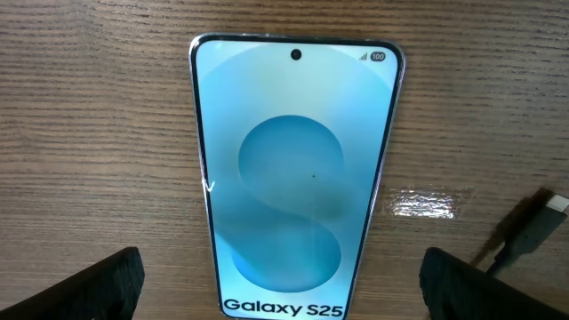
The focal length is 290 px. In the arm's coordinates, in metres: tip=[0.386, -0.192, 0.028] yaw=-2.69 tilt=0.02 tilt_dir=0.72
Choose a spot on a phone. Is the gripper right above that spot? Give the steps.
Phone: at (295, 94)
Spot straight below the gripper: (284, 208)
Gap right in the picture ≈ 0.004 m
Gap up in the picture ≈ 0.049 m
Picture right, in the arm's axes = (cos(yaw), sin(yaw)) = (cos(-2.69), sin(-2.69)) = (-0.900, -0.436)
Picture up, in the arm's axes = (-sin(yaw), cos(yaw)) = (0.436, -0.900)
Move = gap right × picture right + gap up × picture up = 0.004 × (-0.900, -0.436) + 0.049 × (0.436, -0.900) = (0.018, -0.046) m
Target = tip + move = (0.386, -0.192) + (0.018, -0.046) = (0.404, -0.238) m
Distance to move = √(0.018² + (-0.046)²) = 0.049 m
Lined up (within 0.02 m)? 0.049 ≥ 0.02, so no
